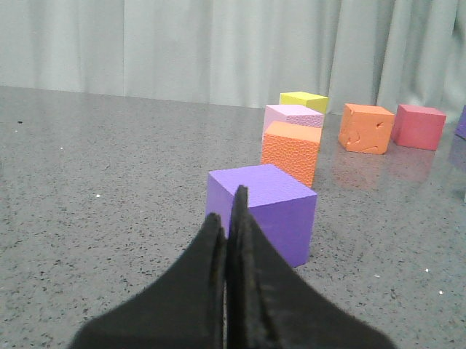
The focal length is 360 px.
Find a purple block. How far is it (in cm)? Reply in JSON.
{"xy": [263, 211], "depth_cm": 23.4}
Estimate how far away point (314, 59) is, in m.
0.734
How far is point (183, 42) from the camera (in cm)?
73.1
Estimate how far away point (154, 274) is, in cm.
24.9
